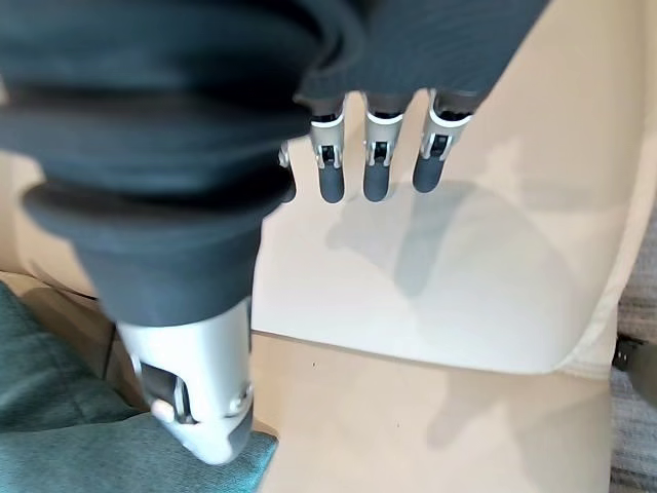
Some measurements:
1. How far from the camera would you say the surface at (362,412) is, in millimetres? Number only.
285
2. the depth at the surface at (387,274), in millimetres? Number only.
262
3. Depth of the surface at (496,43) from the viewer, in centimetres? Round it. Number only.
7
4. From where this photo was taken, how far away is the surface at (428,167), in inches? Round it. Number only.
7
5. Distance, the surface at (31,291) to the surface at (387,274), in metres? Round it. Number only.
0.56
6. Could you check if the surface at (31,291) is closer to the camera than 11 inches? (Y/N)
N
